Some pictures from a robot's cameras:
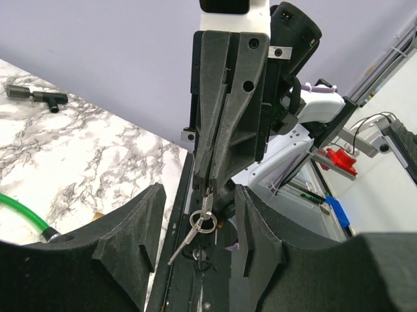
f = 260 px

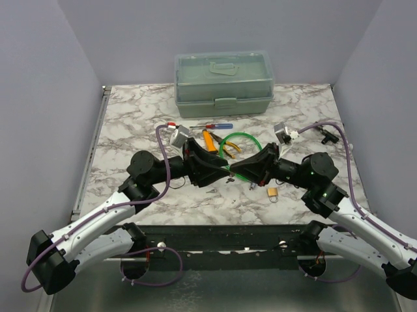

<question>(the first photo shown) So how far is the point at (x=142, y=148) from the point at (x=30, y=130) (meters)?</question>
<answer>0.256m</answer>
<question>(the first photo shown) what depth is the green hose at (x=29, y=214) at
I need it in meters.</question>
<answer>0.413m</answer>
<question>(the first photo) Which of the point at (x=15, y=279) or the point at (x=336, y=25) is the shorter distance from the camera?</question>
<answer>the point at (x=15, y=279)</answer>
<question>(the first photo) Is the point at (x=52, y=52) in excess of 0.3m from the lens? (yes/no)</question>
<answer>yes</answer>
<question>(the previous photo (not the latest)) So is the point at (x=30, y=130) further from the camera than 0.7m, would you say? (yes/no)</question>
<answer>no</answer>
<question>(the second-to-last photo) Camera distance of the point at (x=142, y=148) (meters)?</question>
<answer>0.700m</answer>
